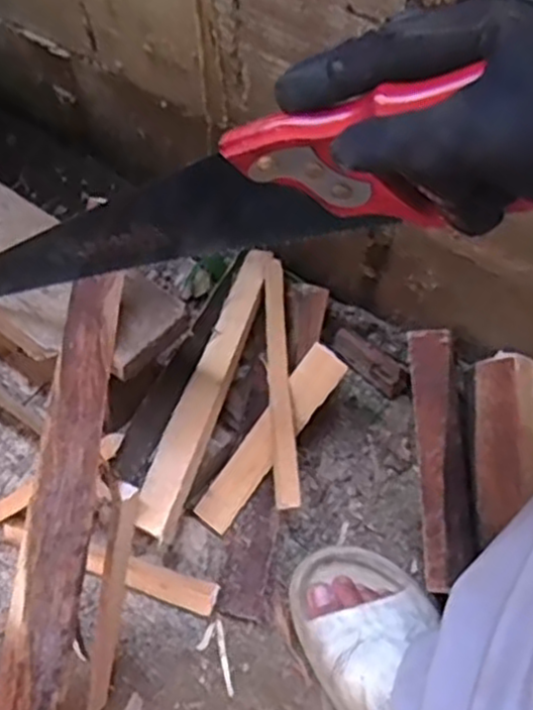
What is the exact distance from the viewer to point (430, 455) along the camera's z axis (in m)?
0.687

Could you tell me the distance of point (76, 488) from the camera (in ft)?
1.813

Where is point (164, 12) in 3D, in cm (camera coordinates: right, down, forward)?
(-8.4, -27.9, 60.9)

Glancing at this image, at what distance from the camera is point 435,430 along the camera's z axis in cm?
68.8

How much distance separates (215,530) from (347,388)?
0.202m

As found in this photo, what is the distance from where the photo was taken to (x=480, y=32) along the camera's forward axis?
1.012 ft

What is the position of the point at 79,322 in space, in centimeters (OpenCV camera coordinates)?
(-14.0, -2.5, 55.8)

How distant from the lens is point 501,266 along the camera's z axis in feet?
2.043

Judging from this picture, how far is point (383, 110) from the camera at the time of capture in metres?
0.337

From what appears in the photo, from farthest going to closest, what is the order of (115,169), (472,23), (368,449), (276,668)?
(115,169) → (368,449) → (276,668) → (472,23)

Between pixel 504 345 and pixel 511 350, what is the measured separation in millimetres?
12

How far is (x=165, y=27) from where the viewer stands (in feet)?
2.049

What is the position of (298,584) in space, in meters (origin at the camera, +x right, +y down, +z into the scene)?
(0.029, 0.210, 0.686)

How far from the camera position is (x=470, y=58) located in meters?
0.314

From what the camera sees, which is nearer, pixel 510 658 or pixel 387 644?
pixel 510 658

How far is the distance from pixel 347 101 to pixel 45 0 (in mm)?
478

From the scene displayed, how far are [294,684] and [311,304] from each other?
1.219 feet

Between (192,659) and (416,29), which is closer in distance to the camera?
(416,29)

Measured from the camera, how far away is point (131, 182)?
0.901 m

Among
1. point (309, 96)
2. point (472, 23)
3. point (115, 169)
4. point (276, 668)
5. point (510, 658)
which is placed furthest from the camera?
point (115, 169)

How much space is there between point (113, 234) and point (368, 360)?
1.213 feet

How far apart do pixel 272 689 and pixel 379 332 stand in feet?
1.224
